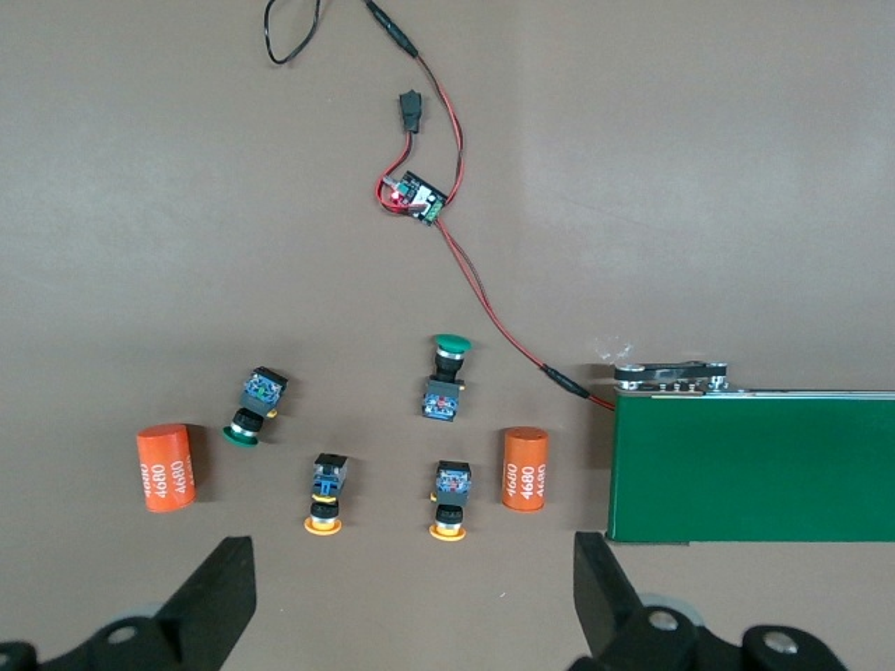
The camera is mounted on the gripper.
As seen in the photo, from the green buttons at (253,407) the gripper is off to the right.
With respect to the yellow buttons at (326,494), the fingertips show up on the right side of the frame.
